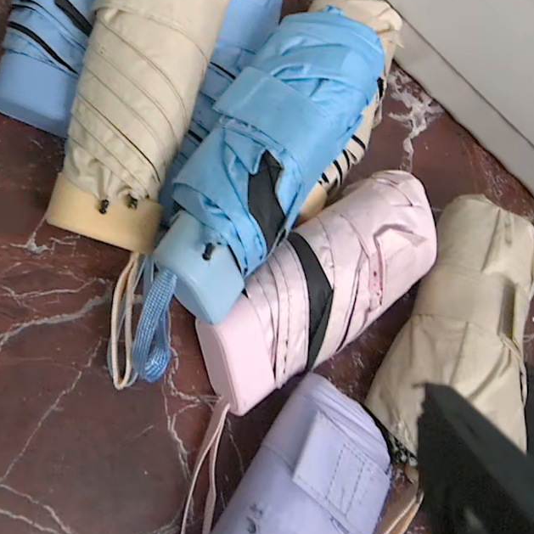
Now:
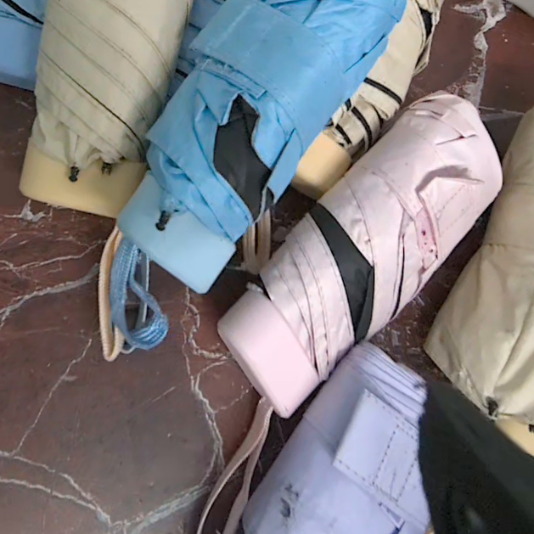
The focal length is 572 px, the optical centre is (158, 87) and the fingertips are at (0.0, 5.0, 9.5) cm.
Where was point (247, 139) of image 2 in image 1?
[271, 187]
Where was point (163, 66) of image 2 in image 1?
[184, 122]
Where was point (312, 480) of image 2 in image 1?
[274, 498]
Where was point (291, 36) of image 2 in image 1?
[300, 107]
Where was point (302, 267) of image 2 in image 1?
[277, 276]
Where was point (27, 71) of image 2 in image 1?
[59, 112]
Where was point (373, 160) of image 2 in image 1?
[342, 206]
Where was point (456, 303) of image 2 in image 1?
[393, 363]
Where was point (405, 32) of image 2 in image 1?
[367, 118]
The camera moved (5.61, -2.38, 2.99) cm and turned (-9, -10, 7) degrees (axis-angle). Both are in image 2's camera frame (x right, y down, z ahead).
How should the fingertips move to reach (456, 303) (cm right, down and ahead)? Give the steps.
In image 1: (393, 363)
Lens distortion: small
Corrected for the turn = (393, 363) rotated by (9, 10, -7) degrees = (530, 243)
Disparity in x = 530 - 456 = 74 px
Pixels from centre = 530 - 158 = 372 px
Depth = (focal length * move right - pixels from centre * move ahead) / disparity = (572 * 5.61 - 372 * 2.99) / 74 = (3208.92 - 1112.28) / 74 = 2096.64 / 74 = 28.3 cm
Right of the camera ≈ 14.7 cm
Down from the camera ≈ 10.1 cm
From the fingertips = (right, down, depth) - fingertips = (14.7, 10.1, 28.3) - (0.0, 5.0, 9.5) = (14.7, 5.1, 18.8) cm
Between the fingers? no
